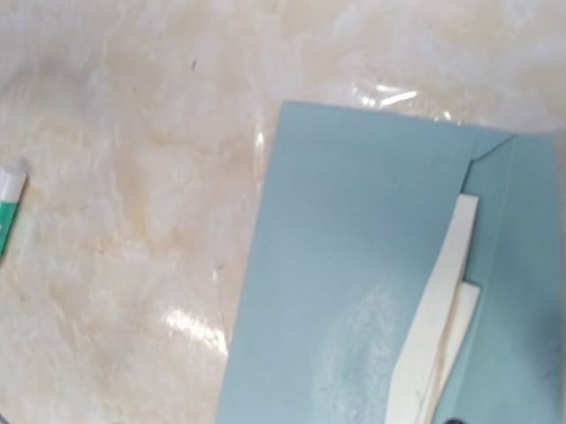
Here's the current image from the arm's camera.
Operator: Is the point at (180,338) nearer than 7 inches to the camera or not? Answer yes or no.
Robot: no
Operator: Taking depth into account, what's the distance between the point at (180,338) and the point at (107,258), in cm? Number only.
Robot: 7.2
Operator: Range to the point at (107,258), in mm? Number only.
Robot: 267
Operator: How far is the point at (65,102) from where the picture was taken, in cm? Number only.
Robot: 29.6
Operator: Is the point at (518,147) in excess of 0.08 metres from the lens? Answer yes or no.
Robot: yes
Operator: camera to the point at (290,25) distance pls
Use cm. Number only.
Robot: 22.1
